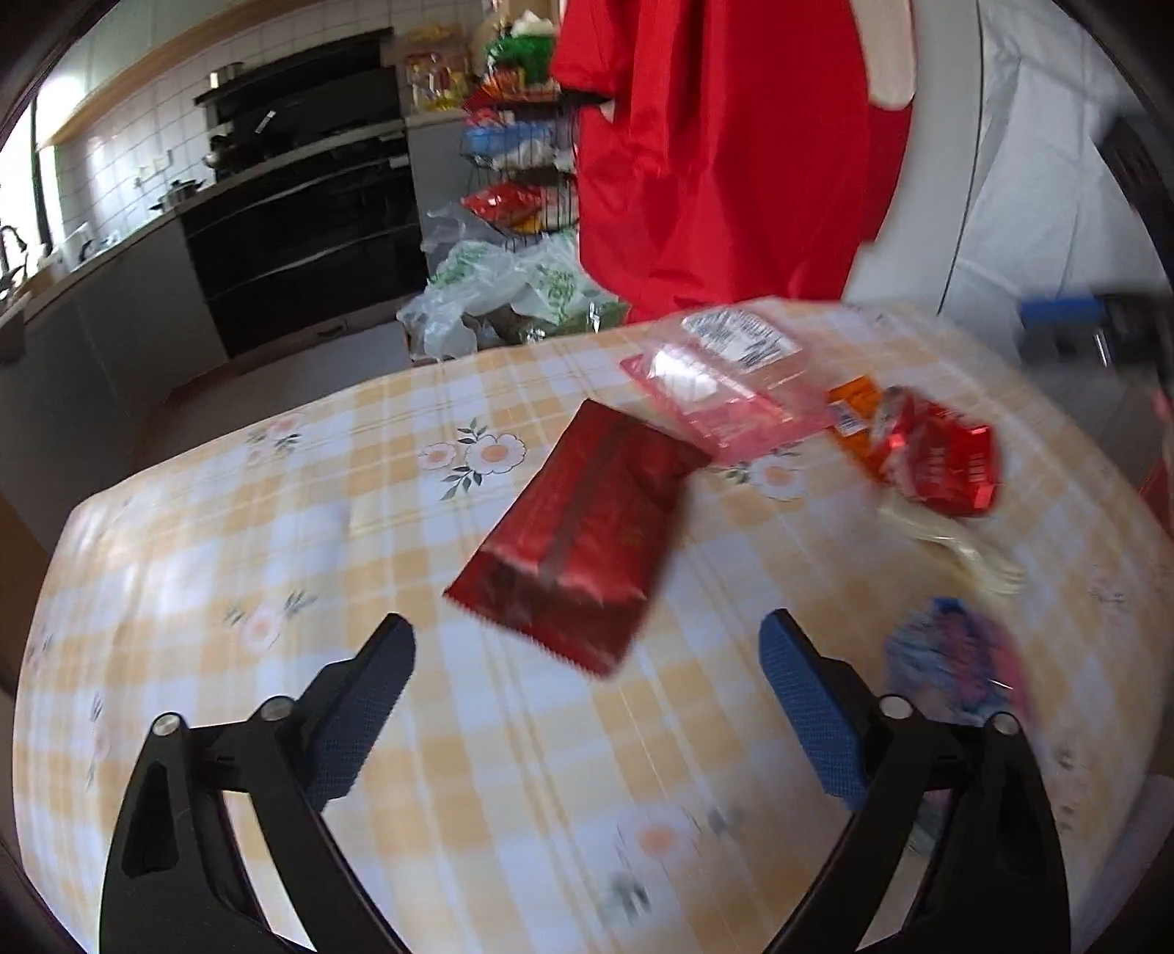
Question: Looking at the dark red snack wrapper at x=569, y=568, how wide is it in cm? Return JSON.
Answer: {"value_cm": 7.9}

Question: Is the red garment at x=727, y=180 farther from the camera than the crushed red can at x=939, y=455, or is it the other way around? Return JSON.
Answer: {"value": "red garment"}

